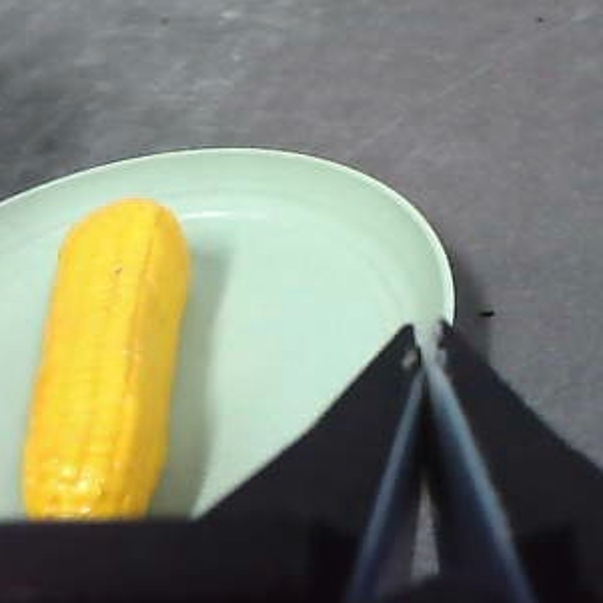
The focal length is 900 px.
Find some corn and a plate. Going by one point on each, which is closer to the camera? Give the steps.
Corn: at (101, 395), depth ≈ 24.3 cm
Plate: at (315, 263), depth ≈ 33.1 cm
Depths: 24.3 < 33.1
Closer: corn
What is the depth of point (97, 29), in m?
0.545
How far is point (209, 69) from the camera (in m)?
0.489
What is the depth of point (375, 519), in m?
0.084
